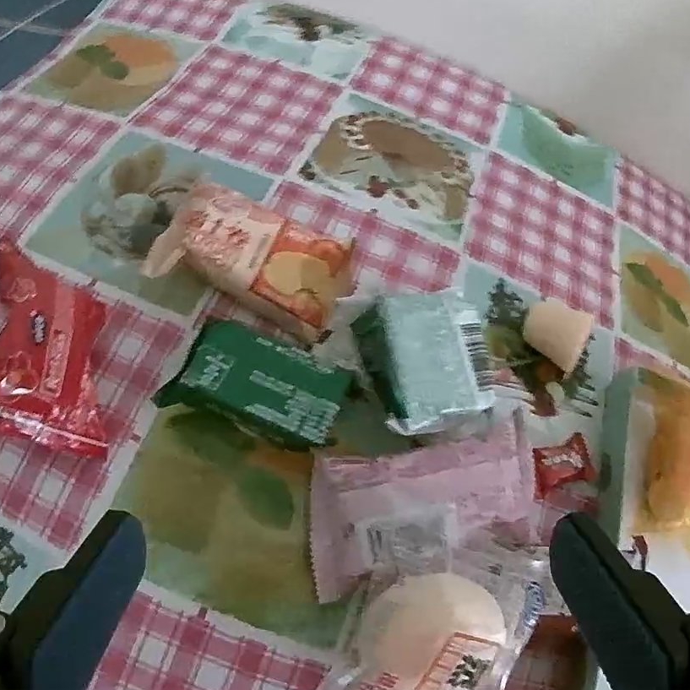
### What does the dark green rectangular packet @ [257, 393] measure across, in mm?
42 mm

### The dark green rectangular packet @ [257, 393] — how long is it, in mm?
72 mm

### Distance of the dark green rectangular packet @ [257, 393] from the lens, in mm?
220 mm

